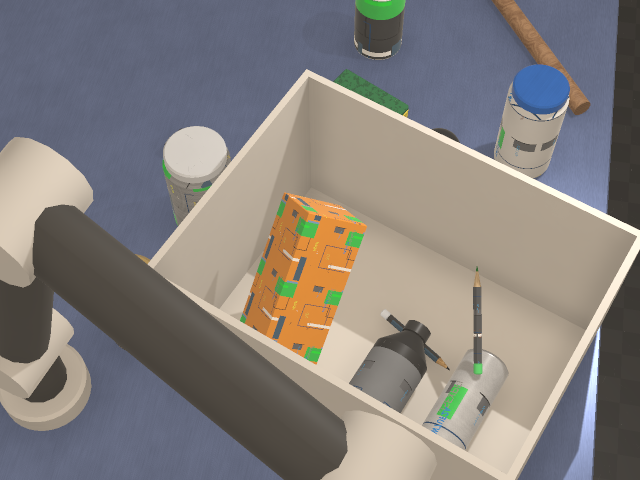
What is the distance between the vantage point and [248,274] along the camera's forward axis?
1248 millimetres

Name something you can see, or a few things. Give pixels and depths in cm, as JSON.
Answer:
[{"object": "box", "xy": [303, 273], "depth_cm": 107.1}, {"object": "can", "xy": [466, 399], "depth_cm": 110.7}]

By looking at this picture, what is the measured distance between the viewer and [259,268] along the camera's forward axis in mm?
1120

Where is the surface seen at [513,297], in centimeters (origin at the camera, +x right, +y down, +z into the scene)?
(23.0, 6.8, 123.0)

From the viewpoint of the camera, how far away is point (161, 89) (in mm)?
1398

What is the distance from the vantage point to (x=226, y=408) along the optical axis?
2.312 ft

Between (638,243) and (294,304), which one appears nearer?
(638,243)

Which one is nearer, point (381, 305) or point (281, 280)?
point (281, 280)

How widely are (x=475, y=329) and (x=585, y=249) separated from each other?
0.14 m

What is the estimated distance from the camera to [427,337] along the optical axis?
3.815 feet

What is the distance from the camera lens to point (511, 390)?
3.835ft

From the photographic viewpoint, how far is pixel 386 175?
3.908ft

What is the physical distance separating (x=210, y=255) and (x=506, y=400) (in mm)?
370

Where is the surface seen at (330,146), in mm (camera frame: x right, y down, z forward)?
(12, -110, 1211)

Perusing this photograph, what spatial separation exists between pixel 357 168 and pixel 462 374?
10.67 inches

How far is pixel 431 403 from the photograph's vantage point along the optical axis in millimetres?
1161

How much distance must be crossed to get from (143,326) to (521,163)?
69.8 cm

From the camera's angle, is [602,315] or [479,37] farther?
[479,37]
